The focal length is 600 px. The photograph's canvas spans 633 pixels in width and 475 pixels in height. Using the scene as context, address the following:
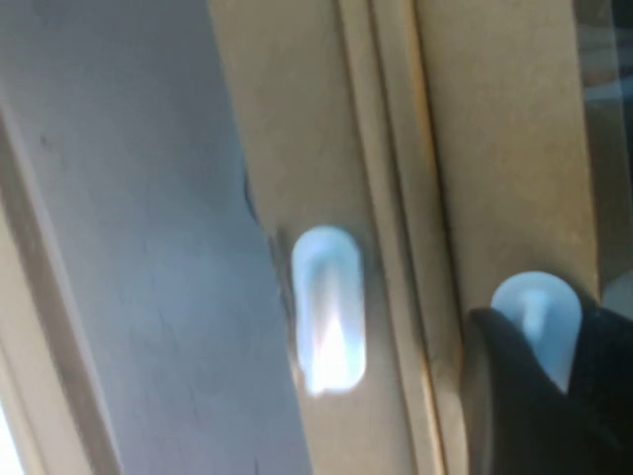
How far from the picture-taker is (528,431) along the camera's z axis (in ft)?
0.227

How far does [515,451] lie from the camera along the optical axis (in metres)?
0.064

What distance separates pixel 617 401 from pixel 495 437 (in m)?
0.038

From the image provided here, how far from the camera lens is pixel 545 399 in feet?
0.258

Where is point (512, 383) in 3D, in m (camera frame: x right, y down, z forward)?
(0.028, 0.019, 0.084)

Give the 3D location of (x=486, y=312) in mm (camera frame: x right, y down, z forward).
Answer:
(34, 13, 115)

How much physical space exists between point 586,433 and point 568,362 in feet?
0.145

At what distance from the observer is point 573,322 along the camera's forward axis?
10.8cm

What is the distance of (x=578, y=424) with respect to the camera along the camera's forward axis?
0.072 m

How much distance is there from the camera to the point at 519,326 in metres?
0.109

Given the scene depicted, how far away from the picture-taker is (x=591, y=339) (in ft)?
0.344

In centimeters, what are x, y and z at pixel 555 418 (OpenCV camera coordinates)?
(3.0, 2.1, 7.3)

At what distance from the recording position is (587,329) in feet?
0.351

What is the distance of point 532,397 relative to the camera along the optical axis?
0.079 metres
